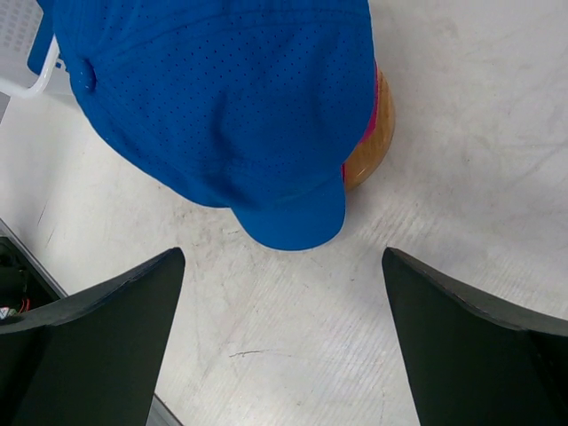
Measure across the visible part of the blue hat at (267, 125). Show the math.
Physical size ≈ 15.0 cm
Opposite edges: (91, 125), (367, 125)
Size in pixels = 367 - 91 = 276 px
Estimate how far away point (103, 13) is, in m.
0.148
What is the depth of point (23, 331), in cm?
6.2
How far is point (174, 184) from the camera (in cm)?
20.8
